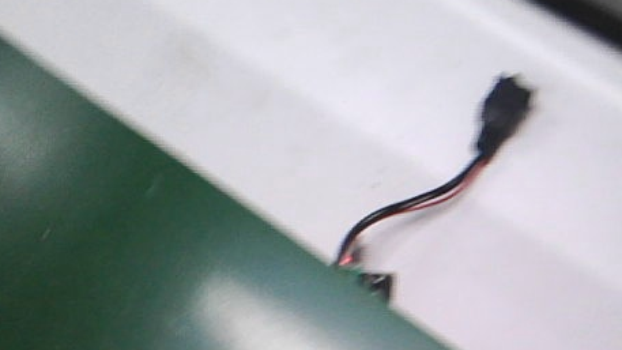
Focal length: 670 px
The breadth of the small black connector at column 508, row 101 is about 20 mm.
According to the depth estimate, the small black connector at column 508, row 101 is 317 mm from the camera.
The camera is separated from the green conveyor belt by 247 mm.
